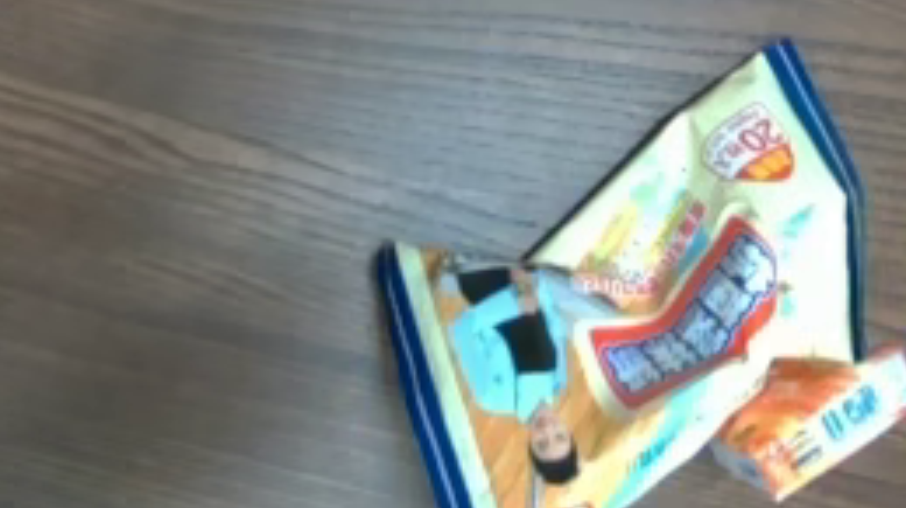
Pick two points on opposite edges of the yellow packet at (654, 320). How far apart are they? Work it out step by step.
True size ≈ 19.9 cm
Opposite edges: (421, 444), (863, 209)
Apparent size = √((863 − 421)² + (444 − 209)²) = 501 px
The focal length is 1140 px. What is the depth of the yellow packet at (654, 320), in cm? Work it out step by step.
Distance = focal length × true size ÷ apparent size = 1140 × 19.9 ÷ 501 = 45.3 cm
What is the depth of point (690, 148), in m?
0.460
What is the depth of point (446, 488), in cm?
40.8
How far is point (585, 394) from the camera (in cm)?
40.8
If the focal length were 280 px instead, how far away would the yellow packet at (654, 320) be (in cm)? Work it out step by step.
Distance = focal length × true size ÷ apparent size = 280 × 19.9 ÷ 501 = 11.1 cm
